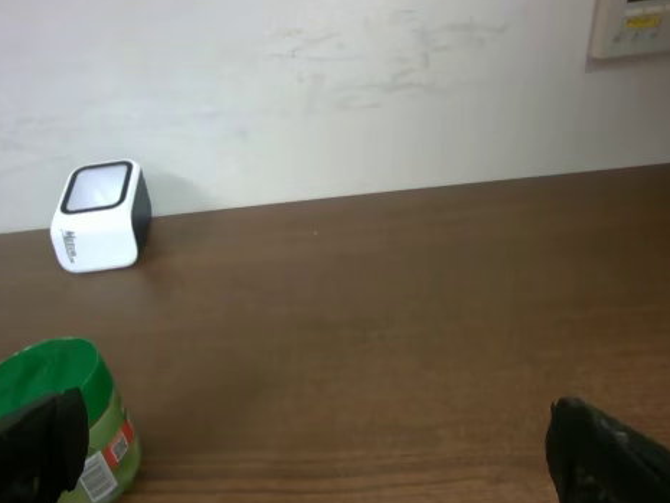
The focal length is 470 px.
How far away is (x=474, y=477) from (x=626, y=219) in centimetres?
37.5

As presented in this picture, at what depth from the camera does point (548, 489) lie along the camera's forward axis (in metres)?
0.259

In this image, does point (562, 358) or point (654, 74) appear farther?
point (654, 74)

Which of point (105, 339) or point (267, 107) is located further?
point (267, 107)

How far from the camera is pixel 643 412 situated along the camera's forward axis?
29.9 centimetres

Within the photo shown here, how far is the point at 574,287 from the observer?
0.417 m

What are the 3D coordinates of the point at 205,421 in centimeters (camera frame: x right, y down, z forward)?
(-8.9, 11.7, 31.5)

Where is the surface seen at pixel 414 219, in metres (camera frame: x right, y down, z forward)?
(0.092, -0.037, 0.558)

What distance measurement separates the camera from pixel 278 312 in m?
0.419

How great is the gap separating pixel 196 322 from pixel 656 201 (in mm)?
519

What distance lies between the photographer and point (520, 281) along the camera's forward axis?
1.417 feet

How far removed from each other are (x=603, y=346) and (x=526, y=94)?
1.147ft

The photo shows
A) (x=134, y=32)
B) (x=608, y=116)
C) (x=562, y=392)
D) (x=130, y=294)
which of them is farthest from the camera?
(x=608, y=116)

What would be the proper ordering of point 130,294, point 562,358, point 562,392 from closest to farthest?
1. point 562,392
2. point 562,358
3. point 130,294

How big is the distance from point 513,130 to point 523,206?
0.352ft

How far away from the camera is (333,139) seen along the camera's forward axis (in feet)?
1.951

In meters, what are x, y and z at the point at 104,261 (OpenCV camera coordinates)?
(-0.257, 0.011, 0.503)

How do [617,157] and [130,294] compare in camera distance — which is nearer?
[130,294]

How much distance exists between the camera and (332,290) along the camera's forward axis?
44.3cm

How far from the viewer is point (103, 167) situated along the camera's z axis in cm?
54.6

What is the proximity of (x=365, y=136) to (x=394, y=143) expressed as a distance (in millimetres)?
39

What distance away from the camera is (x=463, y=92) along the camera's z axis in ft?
1.889

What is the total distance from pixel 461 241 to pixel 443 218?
59 mm
